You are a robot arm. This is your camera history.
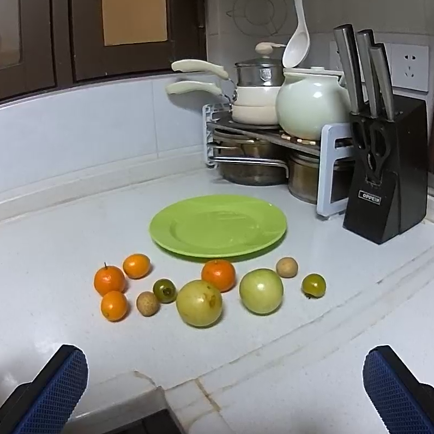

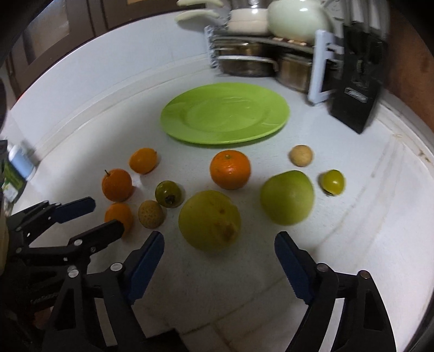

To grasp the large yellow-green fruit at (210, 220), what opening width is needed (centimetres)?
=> 4.5
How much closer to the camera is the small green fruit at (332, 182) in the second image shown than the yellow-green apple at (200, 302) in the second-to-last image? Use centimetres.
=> 19.1
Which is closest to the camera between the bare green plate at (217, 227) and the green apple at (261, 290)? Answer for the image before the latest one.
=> green apple
